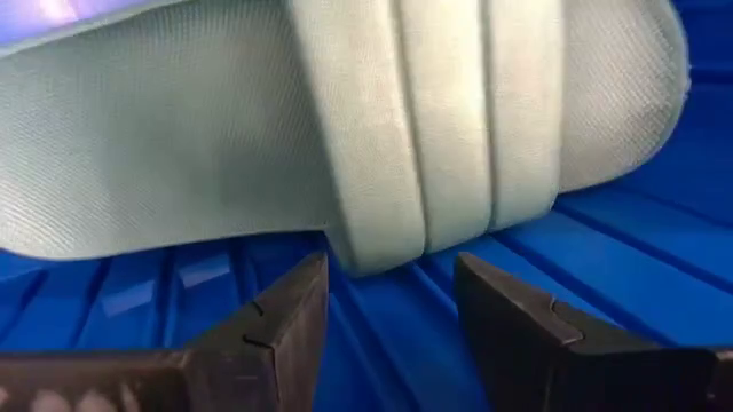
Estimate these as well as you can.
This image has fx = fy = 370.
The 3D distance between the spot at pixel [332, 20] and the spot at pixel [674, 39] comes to 0.121 metres.
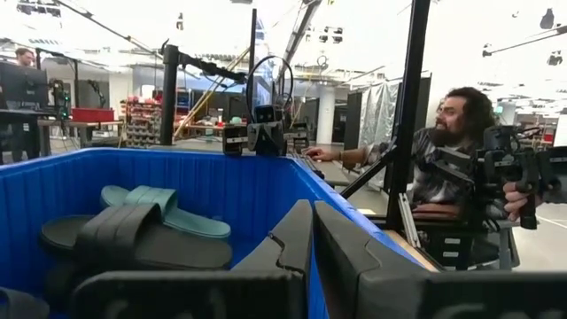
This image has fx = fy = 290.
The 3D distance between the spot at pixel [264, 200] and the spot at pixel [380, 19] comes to 4.684 metres.
